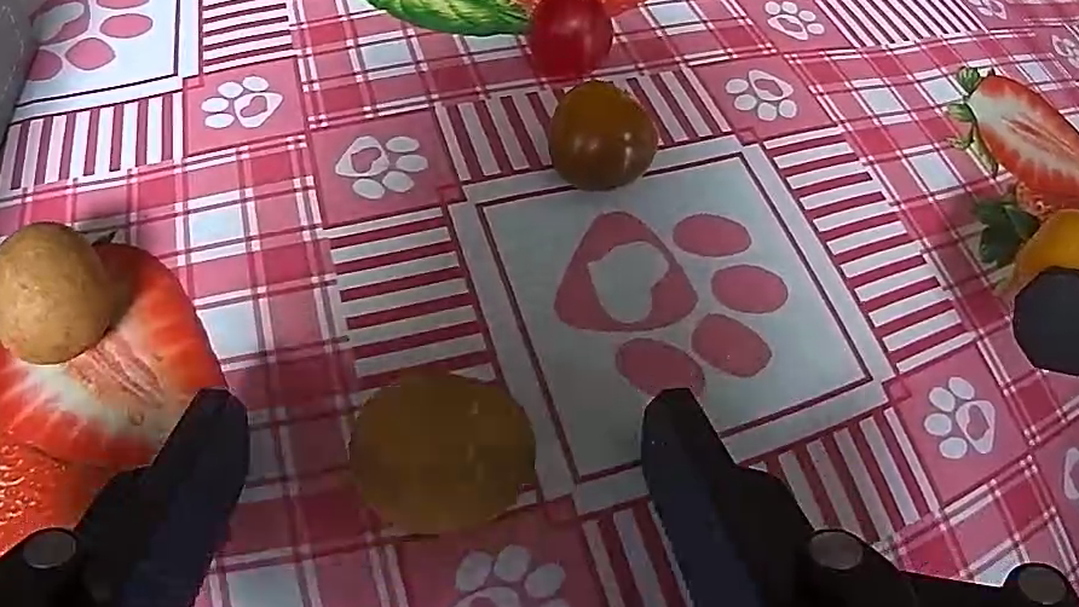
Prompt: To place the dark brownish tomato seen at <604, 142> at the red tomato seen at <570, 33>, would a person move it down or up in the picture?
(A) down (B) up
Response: B

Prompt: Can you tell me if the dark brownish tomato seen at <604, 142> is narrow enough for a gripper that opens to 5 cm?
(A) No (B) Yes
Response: B

